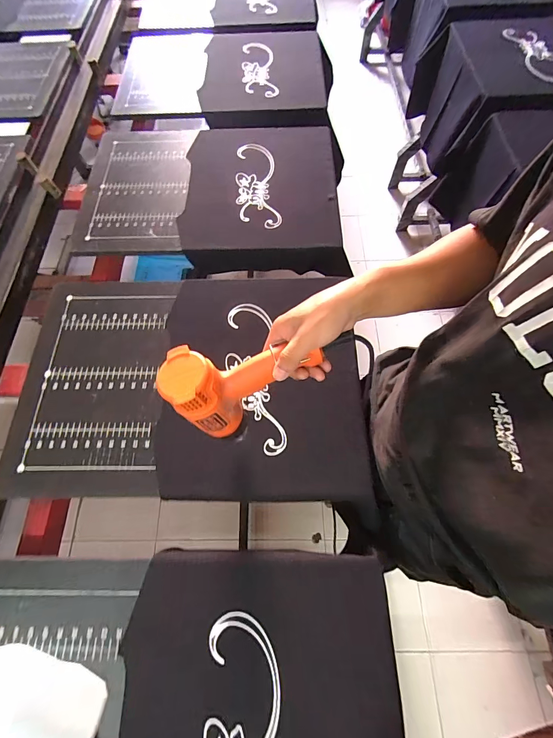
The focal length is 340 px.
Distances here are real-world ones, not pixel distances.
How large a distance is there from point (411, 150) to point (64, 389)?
203.4 cm

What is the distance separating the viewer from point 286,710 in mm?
479

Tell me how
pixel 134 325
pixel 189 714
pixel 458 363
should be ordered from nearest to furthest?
pixel 458 363 < pixel 189 714 < pixel 134 325

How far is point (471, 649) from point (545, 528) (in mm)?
1363

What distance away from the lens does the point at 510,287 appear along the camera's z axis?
0.262 m

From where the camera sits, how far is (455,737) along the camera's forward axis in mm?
1140

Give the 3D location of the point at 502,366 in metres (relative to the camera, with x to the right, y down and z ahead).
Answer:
(0.177, -0.005, 0.275)

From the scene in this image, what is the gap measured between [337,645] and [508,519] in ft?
1.144

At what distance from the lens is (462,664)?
48.84 inches

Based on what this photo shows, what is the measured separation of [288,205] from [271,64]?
60.2 cm

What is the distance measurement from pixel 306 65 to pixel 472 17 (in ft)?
2.258

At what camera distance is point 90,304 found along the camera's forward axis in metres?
0.667

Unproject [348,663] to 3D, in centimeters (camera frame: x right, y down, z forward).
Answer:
(9.3, 37.7, 49.7)

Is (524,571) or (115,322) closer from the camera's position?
(524,571)

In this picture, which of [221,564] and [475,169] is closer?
[221,564]

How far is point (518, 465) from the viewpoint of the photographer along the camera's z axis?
272mm

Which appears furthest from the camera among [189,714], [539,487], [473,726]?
[473,726]

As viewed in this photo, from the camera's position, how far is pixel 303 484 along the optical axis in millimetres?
559

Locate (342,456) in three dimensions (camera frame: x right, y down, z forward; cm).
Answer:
(10.5, 13.5, 57.4)

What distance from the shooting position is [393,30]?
1.567 metres

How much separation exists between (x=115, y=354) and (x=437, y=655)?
142.9 cm

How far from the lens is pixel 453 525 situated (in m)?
0.352

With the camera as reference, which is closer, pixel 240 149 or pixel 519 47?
pixel 240 149
